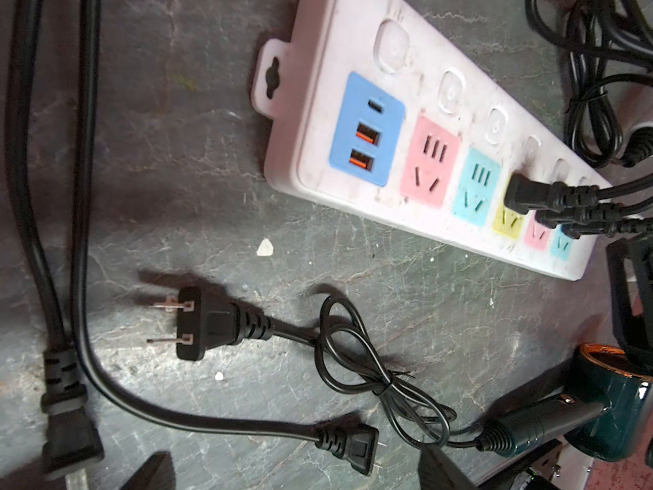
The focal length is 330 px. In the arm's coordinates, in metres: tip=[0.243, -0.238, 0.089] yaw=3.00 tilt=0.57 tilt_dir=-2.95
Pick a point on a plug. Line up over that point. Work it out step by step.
Plug: pixel (215, 321)
Going straight down, the gripper lands at: (211, 347)
Offset right in the image ≈ -0.003 m
Offset up in the image ≈ 0.020 m
Image right, in the arm's axes = (cos(yaw), sin(yaw)) = (cos(3.00), sin(3.00)) = (-0.990, 0.141)
Image up, in the arm's axes = (-sin(yaw), cos(yaw)) = (-0.141, -0.990)
Move = offset right × image right + offset up × image up = -0.003 × (-0.990, 0.141) + 0.020 × (-0.141, -0.990) = (0.000, -0.020) m
Target = tip + move = (0.243, -0.238) + (0.000, -0.020) = (0.243, -0.258) m
Distance to move = √(0.000² + (-0.020)²) = 0.02000 m
Lined up before moving (within 0.02 m)? 0.02000 ≥ 0.02, so no
